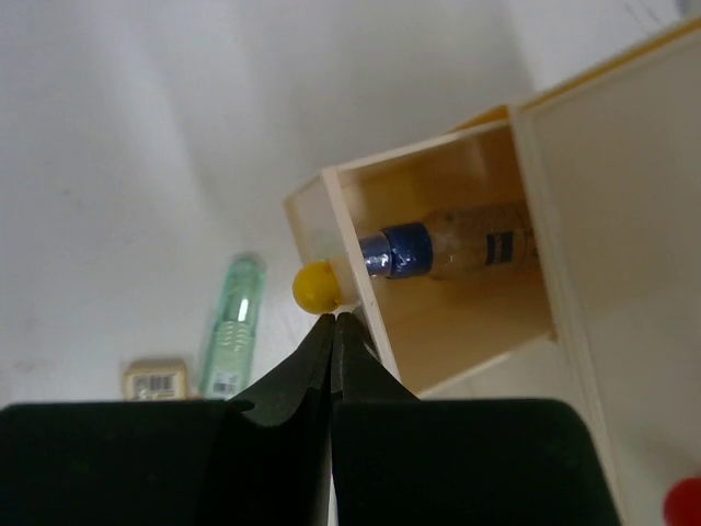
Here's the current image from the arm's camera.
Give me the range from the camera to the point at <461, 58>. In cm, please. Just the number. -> 30.1
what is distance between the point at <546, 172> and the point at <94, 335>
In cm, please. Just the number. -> 23.9
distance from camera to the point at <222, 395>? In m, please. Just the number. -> 0.248
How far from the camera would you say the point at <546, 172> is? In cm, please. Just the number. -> 12.3
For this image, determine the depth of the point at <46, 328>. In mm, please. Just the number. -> 231
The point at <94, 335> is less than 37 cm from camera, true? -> Yep
